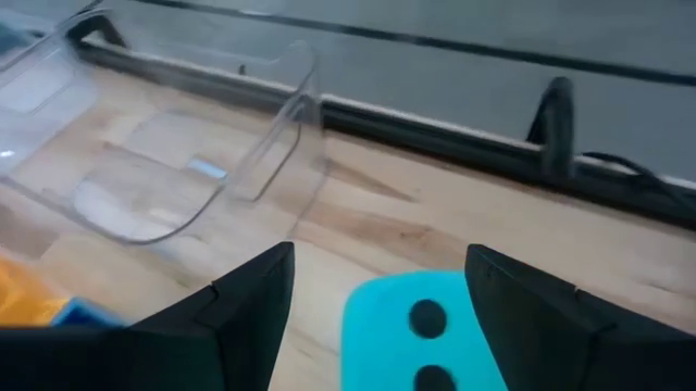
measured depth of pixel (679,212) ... 10in
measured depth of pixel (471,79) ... 64in
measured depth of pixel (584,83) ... 60in
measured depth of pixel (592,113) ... 56in
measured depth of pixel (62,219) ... 13in
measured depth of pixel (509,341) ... 3in
